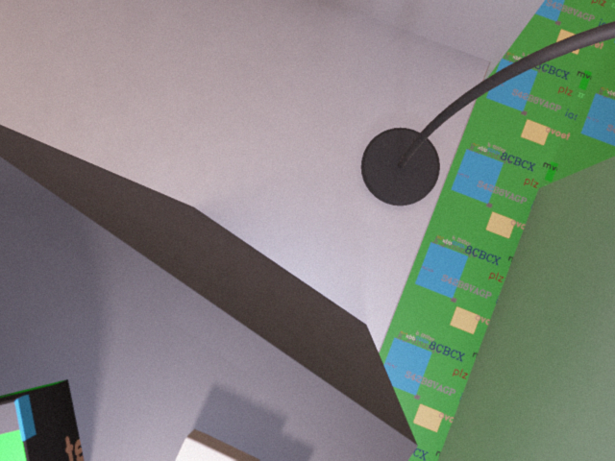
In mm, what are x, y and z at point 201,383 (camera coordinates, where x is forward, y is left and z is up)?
(241, 48, -70)

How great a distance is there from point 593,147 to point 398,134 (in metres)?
0.875

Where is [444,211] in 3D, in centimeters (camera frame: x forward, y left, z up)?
(137.5, -36.5, 5.0)

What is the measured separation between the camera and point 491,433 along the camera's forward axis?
1.051 m

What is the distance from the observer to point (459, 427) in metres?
1.256

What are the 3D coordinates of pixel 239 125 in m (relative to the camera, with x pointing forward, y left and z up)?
(0.796, 0.102, 0.159)

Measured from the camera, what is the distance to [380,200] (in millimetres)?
765

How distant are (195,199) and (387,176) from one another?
0.946 feet

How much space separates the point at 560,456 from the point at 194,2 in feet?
2.904

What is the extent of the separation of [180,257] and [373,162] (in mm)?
499

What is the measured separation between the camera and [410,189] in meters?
0.752

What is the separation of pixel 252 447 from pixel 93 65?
74.4cm

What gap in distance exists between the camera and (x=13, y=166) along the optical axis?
255 mm

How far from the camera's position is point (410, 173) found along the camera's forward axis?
0.754 meters

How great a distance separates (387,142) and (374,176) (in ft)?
0.176

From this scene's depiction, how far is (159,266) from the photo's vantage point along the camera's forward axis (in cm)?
24.8

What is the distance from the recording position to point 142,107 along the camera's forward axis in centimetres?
80.9

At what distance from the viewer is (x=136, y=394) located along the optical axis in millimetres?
243
